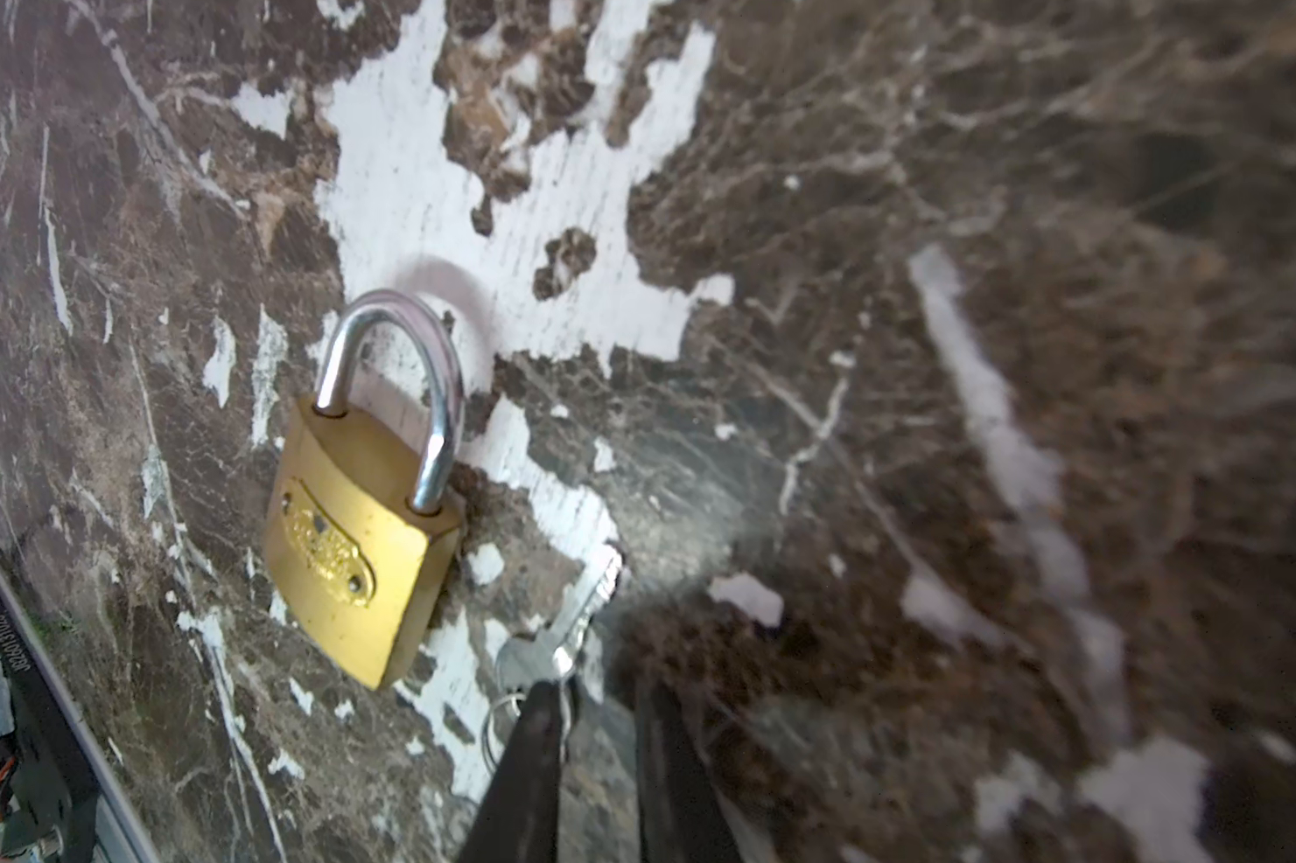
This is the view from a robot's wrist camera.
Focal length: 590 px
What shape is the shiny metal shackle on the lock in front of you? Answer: An upside-down U
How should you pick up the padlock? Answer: Grip its solid body firmly across the sides, since it is smooth and may be heavy for its size.
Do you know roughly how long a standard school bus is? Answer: A full-size school bus is usually about 11 to 12 metres long.
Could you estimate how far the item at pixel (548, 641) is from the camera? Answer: 4.4 inches.
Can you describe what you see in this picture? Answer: A brass-coloured padlock with a silver shackle lies on a worn, brown marble-patterned surface with white patches, next to a small silver metal piece with a ring near your dark gripper fingers.
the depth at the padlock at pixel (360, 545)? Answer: 4.5 inches.
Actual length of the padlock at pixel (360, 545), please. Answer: 2.9 inches.
